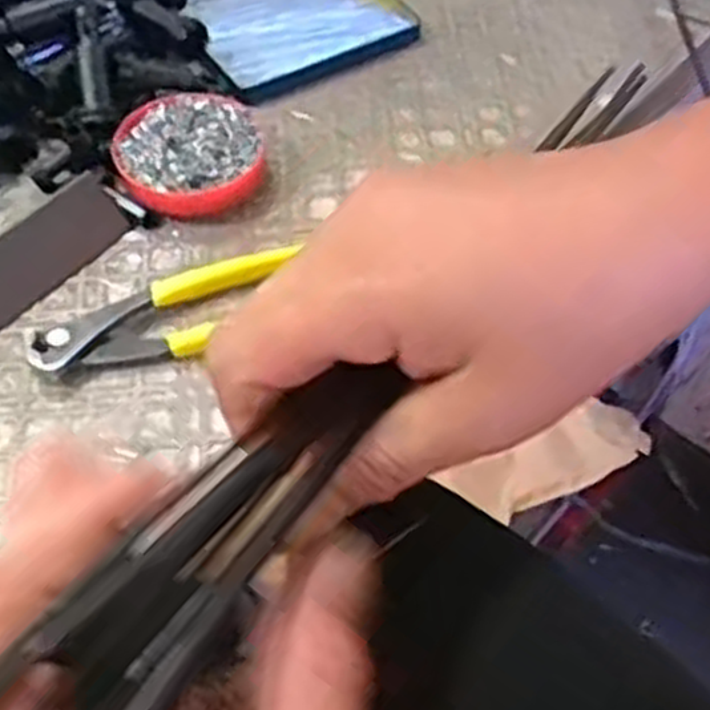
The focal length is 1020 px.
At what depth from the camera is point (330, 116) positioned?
60.7cm

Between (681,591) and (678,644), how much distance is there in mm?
65

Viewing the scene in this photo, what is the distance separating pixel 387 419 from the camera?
0.23 meters

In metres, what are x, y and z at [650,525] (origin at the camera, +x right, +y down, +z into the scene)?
(0.392, 0.227, 1.328)

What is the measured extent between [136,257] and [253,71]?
165 mm

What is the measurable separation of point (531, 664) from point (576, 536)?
664mm

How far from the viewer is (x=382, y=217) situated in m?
0.23

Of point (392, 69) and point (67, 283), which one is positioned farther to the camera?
point (392, 69)

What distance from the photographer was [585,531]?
1238mm

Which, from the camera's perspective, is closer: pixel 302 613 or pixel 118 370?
pixel 302 613

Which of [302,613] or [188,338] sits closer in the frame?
[302,613]

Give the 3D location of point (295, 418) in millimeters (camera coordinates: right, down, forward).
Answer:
(-13, 15, 239)

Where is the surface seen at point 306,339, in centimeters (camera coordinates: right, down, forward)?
(-1.0, -0.3, 22.1)

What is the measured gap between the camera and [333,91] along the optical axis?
24.57 inches

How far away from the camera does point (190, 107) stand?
0.57 metres

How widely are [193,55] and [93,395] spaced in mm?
243

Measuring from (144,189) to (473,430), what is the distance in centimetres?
35.3

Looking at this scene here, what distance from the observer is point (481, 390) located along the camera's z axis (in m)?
0.23

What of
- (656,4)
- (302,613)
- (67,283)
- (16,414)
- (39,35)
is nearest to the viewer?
(302,613)

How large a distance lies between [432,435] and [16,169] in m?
0.40

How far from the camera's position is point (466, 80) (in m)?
0.63

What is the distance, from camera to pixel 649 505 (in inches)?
52.37

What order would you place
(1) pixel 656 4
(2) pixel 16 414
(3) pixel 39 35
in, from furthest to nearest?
(1) pixel 656 4
(3) pixel 39 35
(2) pixel 16 414
